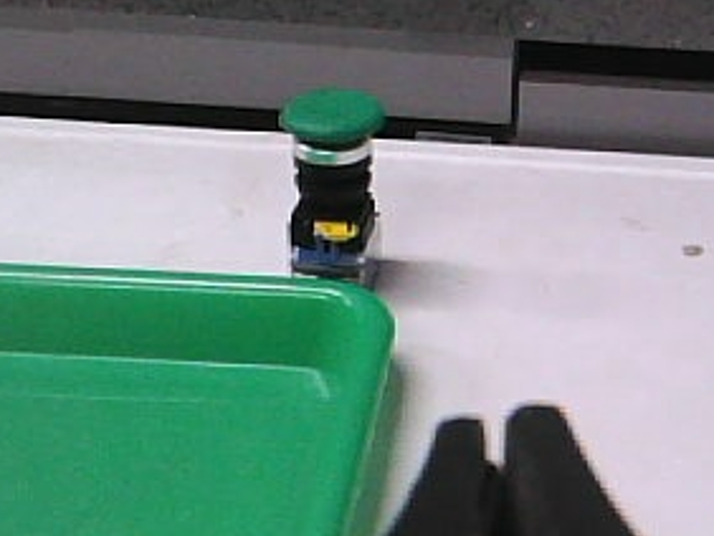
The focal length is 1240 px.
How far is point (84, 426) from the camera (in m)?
0.418
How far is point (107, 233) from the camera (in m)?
0.532
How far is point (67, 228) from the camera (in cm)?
53.4
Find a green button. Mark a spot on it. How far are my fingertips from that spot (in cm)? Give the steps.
Where the fingertips would meet: at (515, 506), depth ≈ 11.7 cm
Green button: at (332, 115), depth ≈ 46.1 cm
Forward = object depth - fingertip depth = 46.1 - 11.7 = 34.4 cm
Right of the fingertips ≈ -6.6 cm
Down from the fingertips ≈ -5.2 cm
Distance = √(forward² + right² + down²) = √(34.4² + (-6.6)² + (-5.2)²) = 35.4 cm
